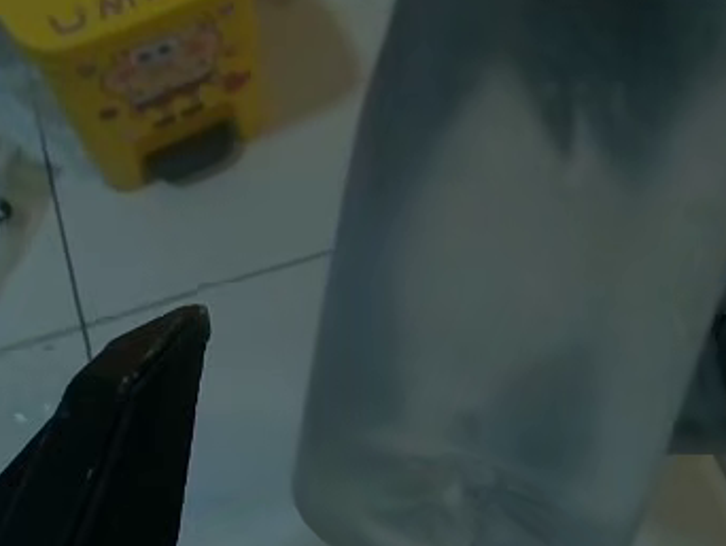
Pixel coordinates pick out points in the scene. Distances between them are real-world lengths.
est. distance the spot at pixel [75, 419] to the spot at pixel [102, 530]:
1.1 centimetres
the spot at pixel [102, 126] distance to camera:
80.9 centimetres
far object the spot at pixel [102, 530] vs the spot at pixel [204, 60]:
the spot at pixel [204, 60]
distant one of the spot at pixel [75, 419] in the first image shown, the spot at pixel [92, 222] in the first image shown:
the spot at pixel [92, 222] in the first image shown
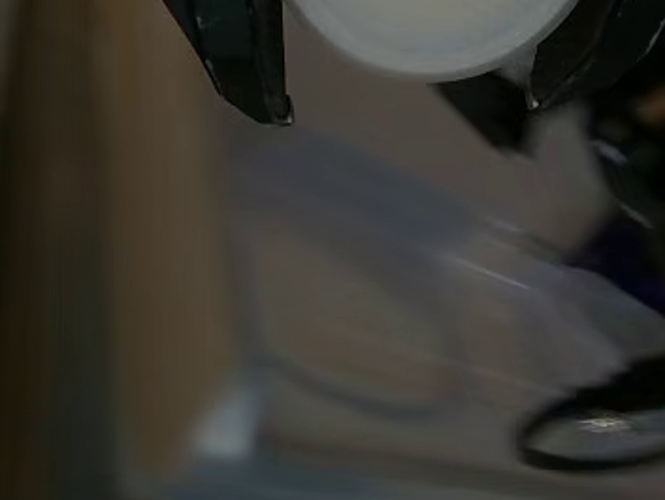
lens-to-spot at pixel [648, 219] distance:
20.0 centimetres
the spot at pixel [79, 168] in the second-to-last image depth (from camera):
92.7 centimetres
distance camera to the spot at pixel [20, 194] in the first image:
91.3 centimetres
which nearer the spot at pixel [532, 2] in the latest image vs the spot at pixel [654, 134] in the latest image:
the spot at pixel [532, 2] in the latest image
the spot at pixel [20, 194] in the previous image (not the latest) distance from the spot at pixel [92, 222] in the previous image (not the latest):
8.5 centimetres
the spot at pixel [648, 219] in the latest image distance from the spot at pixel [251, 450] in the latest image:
12.8 centimetres
